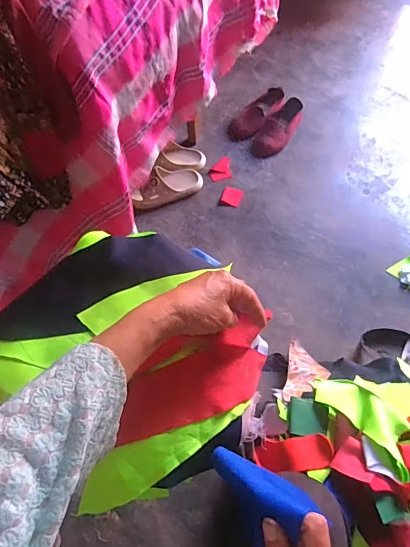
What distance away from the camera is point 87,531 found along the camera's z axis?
0.752 metres

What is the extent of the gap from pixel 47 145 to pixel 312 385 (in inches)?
25.32

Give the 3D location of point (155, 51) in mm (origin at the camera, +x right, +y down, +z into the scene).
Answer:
(-80, -360, 659)

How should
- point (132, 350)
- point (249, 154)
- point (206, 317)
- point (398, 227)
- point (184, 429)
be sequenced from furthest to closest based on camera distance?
1. point (249, 154)
2. point (398, 227)
3. point (184, 429)
4. point (206, 317)
5. point (132, 350)

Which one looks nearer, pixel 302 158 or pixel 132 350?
pixel 132 350

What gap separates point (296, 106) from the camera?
1245mm

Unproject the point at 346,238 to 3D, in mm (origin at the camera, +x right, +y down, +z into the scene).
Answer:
(379, -93, 1088)

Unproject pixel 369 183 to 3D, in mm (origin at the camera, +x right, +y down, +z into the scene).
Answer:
(481, -264, 1191)

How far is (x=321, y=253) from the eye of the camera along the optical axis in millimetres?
1068

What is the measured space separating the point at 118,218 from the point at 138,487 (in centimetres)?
47.4

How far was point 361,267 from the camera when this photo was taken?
1.044 m

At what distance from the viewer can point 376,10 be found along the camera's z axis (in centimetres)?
162.5

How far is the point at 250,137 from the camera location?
126.7 cm

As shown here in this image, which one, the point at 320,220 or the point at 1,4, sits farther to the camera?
the point at 320,220

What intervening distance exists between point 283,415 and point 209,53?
2.379 ft

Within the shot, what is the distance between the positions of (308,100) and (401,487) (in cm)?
116.3

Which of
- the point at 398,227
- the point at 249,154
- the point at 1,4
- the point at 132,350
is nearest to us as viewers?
the point at 132,350

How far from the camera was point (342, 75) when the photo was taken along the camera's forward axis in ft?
4.704

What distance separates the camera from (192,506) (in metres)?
0.770

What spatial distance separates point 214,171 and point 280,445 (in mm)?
769

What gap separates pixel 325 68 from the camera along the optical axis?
1445 millimetres

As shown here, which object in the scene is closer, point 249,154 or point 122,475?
point 122,475

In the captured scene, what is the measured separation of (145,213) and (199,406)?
29.35 inches
